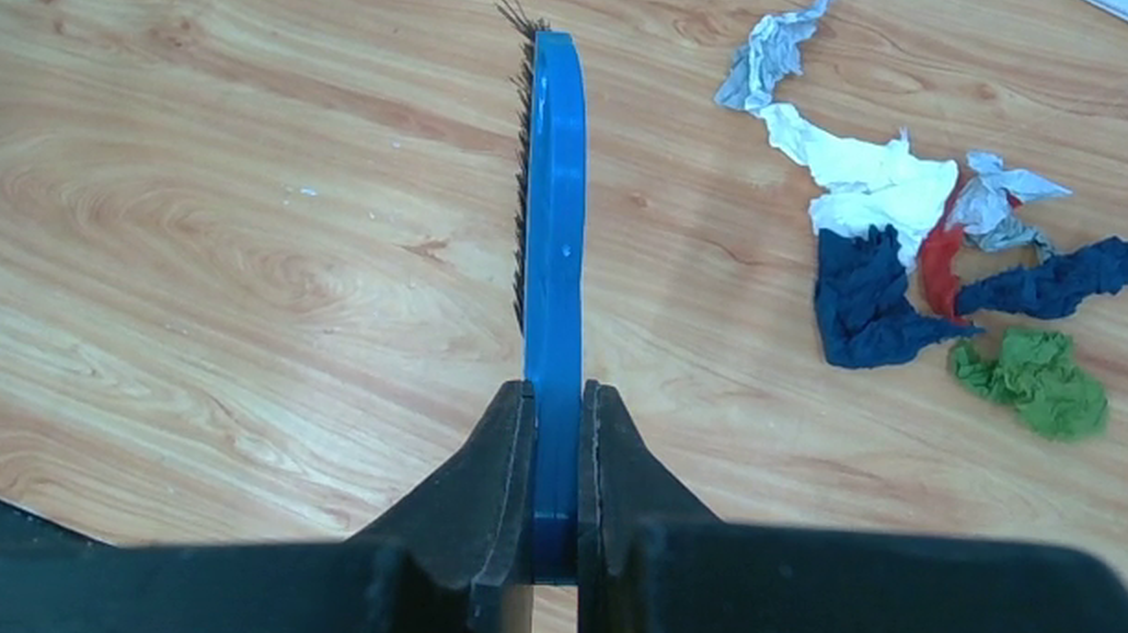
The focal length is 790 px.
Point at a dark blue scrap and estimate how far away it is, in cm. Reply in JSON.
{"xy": [873, 326], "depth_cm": 37.0}
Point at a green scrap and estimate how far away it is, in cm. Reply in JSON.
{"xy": [1035, 378], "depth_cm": 35.3}
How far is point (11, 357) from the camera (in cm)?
43.1
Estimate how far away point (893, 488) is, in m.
0.377
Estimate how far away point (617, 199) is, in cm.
40.7
